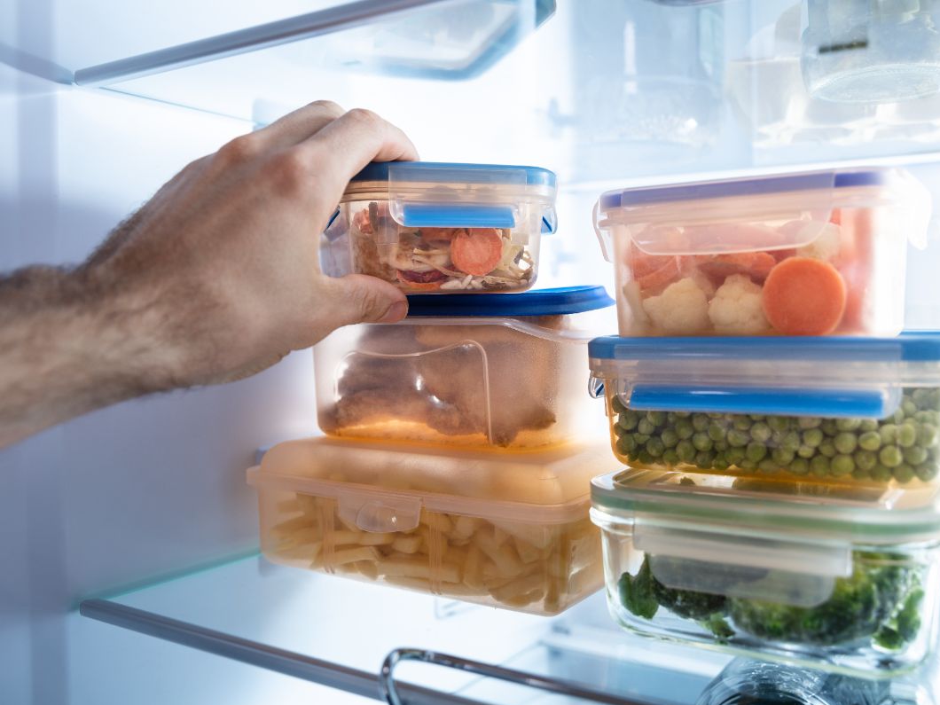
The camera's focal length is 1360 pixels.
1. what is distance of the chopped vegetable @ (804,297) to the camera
62 centimetres.
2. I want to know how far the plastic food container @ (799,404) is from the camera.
62 centimetres.
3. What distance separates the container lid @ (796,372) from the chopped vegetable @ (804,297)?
3 centimetres.
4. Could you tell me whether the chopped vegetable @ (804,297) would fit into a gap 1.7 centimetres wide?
No.
